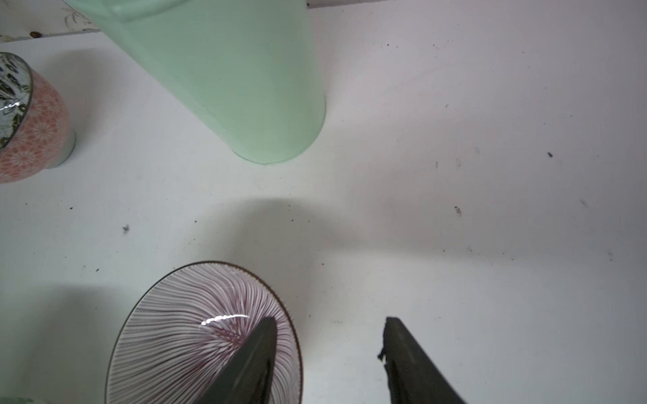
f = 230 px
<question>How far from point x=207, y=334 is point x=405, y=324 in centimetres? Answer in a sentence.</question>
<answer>That's roughly 15.1 centimeters.</answer>
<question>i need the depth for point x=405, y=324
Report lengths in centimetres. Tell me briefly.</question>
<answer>Estimated at 16.8 centimeters.</answer>
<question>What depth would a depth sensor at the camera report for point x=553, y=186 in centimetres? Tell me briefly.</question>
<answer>Roughly 17.9 centimeters from the viewpoint.</answer>
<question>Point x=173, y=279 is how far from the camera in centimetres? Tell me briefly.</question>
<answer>Maybe 14.3 centimeters.</answer>
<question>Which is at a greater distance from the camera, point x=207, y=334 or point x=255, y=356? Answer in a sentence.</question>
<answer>Point x=207, y=334 lies farther out.</answer>
